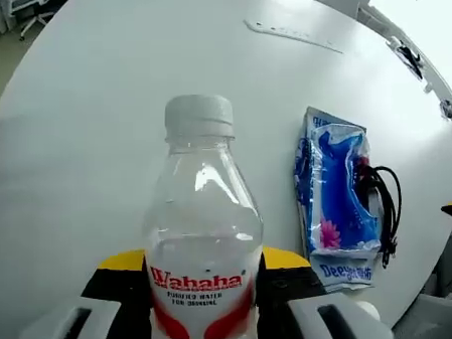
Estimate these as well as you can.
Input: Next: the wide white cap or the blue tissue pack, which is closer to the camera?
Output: the wide white cap
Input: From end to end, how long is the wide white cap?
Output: 28 mm
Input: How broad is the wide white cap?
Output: 17 mm
